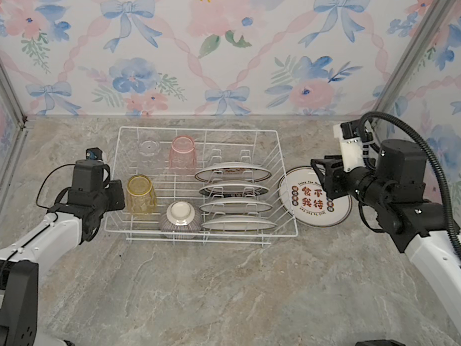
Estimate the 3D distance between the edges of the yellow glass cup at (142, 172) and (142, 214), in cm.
10.5
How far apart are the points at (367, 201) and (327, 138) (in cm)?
56.8
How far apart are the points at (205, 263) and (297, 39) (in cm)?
66.4
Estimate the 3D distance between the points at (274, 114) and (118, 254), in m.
0.700
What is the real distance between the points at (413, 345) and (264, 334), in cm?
32.1
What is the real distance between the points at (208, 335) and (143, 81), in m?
0.734
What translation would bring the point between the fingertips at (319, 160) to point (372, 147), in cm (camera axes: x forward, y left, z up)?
-14.0, -3.9, 2.5
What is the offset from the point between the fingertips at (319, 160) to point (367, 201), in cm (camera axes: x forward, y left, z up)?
-14.6, -2.8, -7.0
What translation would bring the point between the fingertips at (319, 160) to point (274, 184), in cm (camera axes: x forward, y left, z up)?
19.0, 4.6, -6.7
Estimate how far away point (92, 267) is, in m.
0.914
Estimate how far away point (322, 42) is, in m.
1.048
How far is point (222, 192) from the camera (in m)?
0.975
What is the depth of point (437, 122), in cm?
98.8
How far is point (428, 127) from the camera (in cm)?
101.7
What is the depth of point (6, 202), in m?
1.039
